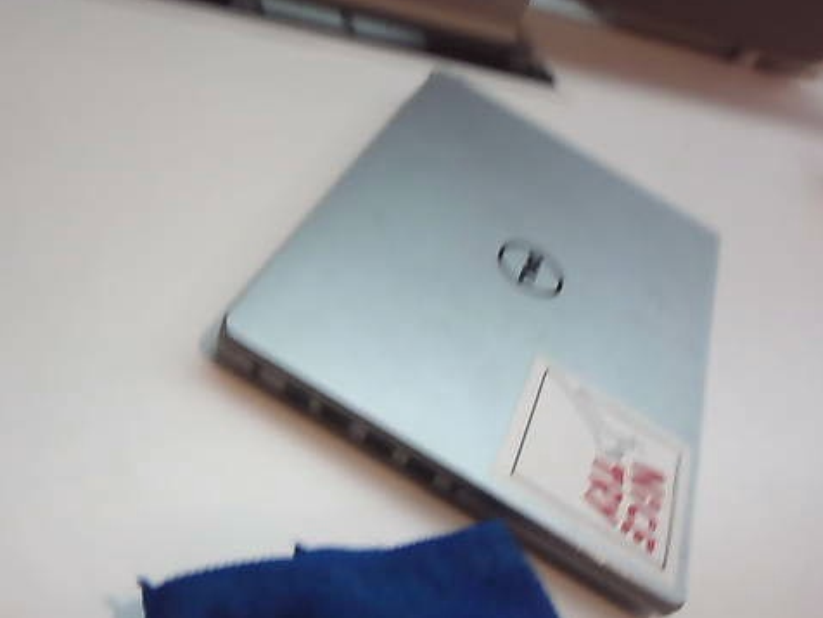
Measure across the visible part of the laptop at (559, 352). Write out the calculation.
Physical size ≈ 22.7 cm
Endpoints: (315, 208), (699, 436)
Size in the image = √((699 - 315)² + (436 - 208)²) = 447 px
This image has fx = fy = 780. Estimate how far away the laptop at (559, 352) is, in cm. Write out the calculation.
Distance from the camera = focal length · physical size / size in the image = 780 · 22.7 / 447 = 39.6 cm
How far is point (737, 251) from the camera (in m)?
0.58
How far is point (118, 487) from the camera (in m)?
0.29
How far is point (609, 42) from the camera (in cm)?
75.1
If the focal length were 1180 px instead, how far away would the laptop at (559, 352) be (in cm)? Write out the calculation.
Distance from the camera = focal length · physical size / size in the image = 1180 · 22.7 / 447 = 59.9 cm
